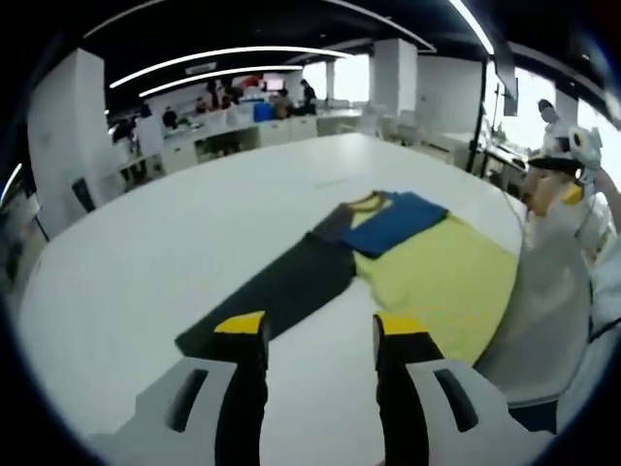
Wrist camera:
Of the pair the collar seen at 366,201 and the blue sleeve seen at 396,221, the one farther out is the collar.
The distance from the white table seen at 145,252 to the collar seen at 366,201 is 0.59 m.
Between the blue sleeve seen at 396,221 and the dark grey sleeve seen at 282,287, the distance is 0.29 m.
